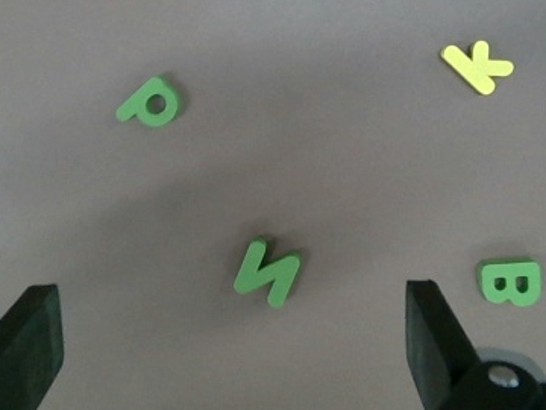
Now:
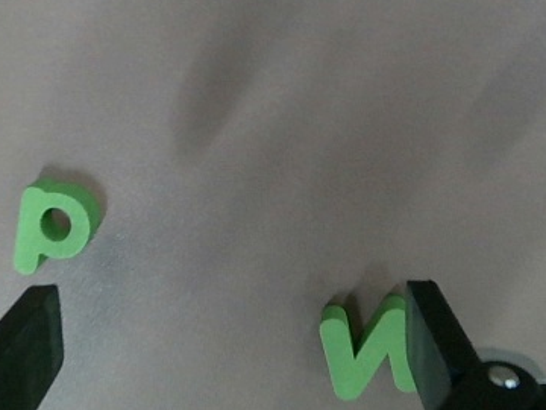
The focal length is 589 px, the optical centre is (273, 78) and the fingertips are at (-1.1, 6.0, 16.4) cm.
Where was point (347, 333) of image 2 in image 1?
[263, 255]
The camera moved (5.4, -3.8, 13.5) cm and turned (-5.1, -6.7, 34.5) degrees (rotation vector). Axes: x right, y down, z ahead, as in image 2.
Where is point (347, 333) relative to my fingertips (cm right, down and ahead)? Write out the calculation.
Same point in image 1: (263, 255)
Lens distortion: small
Corrected for the turn = (263, 255) rotated by (5.1, 6.7, -34.5) degrees = (414, 159)
Disparity in y = 159 - 333 = -174 px
Pixels from centre = 159 - 78 = 81 px
Depth = (focal length * move down - pixels from centre * move ahead) / disparity = (589 * (-3.8) - 81 * 13.5) / (-174) = (-2238.2 - 1093.5) / (-174) = -3331.7 / (-174) = 19.1 cm
Right of the camera = (x - centre x) * depth / focal length = (347 - 273) * 19.1 / 589 = 2.4 cm
Down from the camera = (y - centre y) * depth / focal length = (333 - 78) * 19.1 / 589 = 8.3 cm
Offset = (right, down, depth) - fingertips = (2.4, 8.3, 19.1) - (-1.1, 6.0, 16.4) = (3.5, 2.3, 2.7) cm
Would the fingertips close on that exact spot? no
